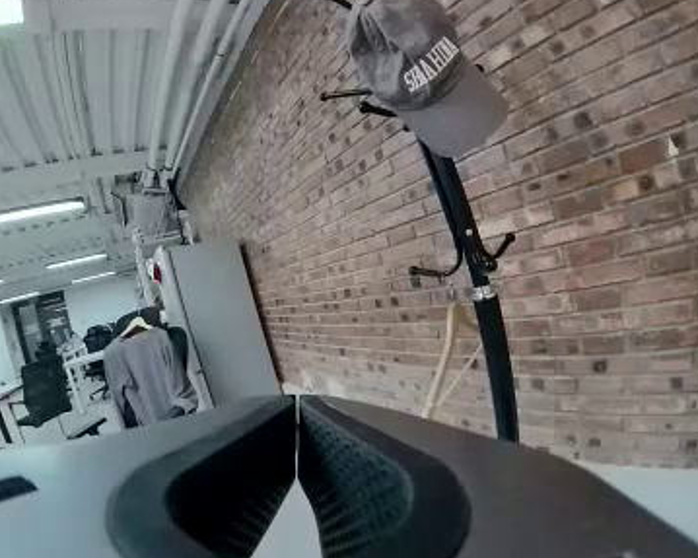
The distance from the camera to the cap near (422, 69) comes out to 1.1 feet.
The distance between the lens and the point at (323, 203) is 4.4 feet.
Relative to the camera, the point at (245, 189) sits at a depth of 6.2 feet.
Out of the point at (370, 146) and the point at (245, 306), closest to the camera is the point at (370, 146).
